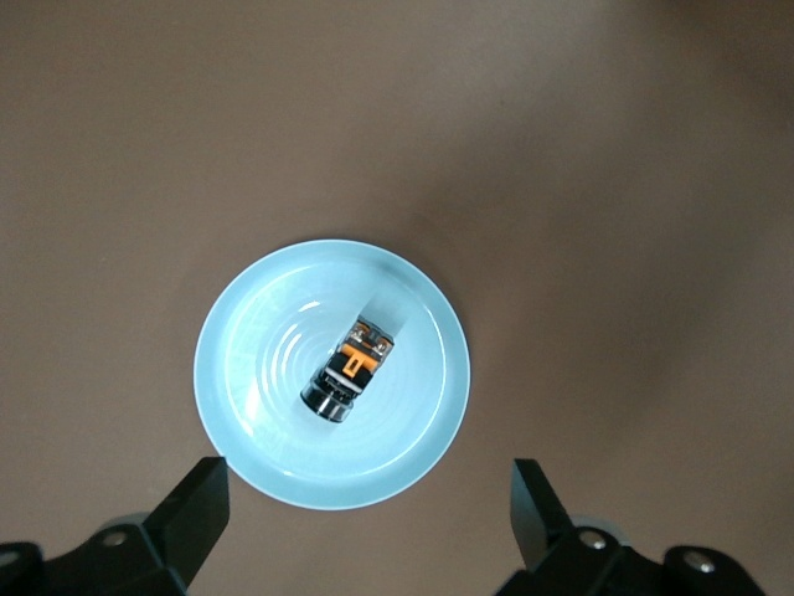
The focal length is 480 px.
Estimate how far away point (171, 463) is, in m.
0.34
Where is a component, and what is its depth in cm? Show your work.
Position in the image: (340, 381)
Opposite edges: (318, 413), (377, 327)
Size in the image = √((377 - 318)² + (413 - 327)²) = 104 px
Real size ≈ 6.7 cm
Depth = focal length · real size / size in the image = 480 · 6.7 / 104 = 30.9 cm
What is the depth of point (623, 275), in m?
0.35
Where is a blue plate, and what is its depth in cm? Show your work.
Position in the image: (279, 319)
Opposite edges: (236, 470), (428, 278)
Size in the image = √((428 - 236)² + (470 - 278)²) = 272 px
Real size ≈ 18.6 cm
Depth = focal length · real size / size in the image = 480 · 18.6 / 272 = 32.8 cm
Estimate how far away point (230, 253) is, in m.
0.33
